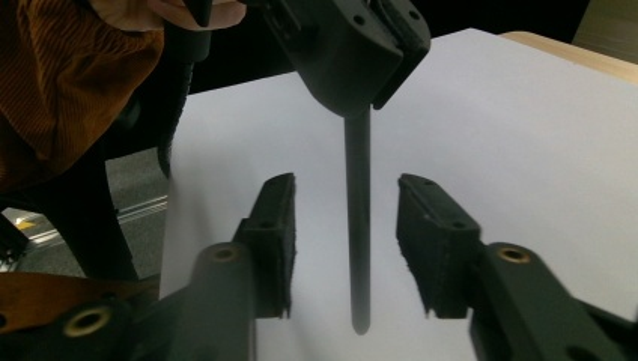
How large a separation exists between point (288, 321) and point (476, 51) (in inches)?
18.06

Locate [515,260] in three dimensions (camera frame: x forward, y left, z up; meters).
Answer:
(0.066, -0.040, -0.017)

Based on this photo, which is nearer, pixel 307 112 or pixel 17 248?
pixel 307 112

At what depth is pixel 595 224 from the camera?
0.224 metres

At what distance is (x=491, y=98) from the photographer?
1.213 feet

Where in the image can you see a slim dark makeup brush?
(358,226)

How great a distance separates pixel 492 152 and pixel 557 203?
7.2cm

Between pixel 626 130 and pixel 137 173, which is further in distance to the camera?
pixel 137 173

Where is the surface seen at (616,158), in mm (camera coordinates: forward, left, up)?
(271, -248, 17)

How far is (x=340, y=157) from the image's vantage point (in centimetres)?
32.2

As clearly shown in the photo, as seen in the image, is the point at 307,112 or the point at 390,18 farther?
the point at 307,112

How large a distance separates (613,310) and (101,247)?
510mm

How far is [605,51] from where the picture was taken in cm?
129.5

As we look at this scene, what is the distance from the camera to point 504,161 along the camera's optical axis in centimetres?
28.6

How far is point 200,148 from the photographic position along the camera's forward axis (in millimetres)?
369

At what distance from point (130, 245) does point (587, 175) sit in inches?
50.84

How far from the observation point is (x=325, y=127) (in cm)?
36.7

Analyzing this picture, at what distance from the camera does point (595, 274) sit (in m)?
0.198
